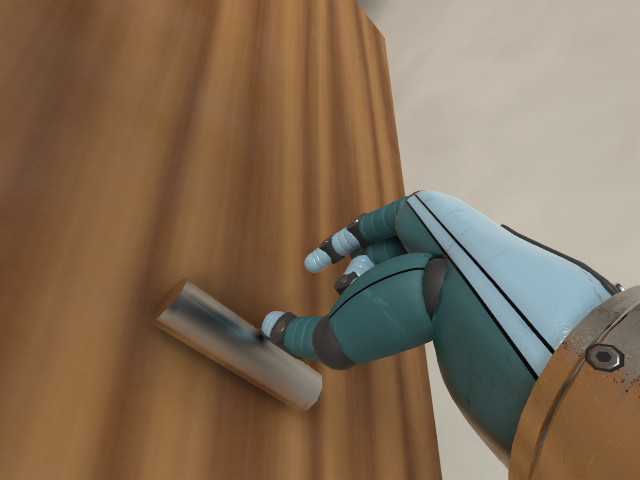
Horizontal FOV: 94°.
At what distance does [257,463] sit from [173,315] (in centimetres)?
8.6

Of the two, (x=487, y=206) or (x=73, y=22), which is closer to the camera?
(x=73, y=22)

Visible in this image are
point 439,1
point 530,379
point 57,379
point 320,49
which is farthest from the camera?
point 439,1

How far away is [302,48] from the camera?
276 mm

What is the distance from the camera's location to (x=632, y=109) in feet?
2.010

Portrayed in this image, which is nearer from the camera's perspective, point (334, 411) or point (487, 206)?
point (334, 411)

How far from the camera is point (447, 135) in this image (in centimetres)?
90.6

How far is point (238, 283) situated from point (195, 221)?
39 millimetres

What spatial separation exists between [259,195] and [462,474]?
0.792m

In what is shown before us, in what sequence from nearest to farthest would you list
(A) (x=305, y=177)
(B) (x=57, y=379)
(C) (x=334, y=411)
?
(B) (x=57, y=379) → (C) (x=334, y=411) → (A) (x=305, y=177)

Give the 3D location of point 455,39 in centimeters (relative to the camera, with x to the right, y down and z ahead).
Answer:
(44.5, -65.9, 98.1)

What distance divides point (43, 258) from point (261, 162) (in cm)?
12.4

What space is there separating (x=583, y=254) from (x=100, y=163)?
0.793m

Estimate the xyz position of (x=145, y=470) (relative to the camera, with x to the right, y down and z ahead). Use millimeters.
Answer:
(-66, 87, 112)

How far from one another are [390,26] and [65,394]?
152.0 centimetres

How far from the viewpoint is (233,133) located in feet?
0.618

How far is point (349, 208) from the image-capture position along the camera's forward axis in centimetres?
25.9

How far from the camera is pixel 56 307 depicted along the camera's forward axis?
107 mm

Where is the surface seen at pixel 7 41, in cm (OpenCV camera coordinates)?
(-12.4, -7.8, 11.8)

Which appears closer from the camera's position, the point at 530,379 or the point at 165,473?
the point at 530,379

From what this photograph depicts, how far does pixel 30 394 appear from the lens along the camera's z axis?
0.097 metres

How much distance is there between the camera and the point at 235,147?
187 millimetres

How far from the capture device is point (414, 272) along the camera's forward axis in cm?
7.8
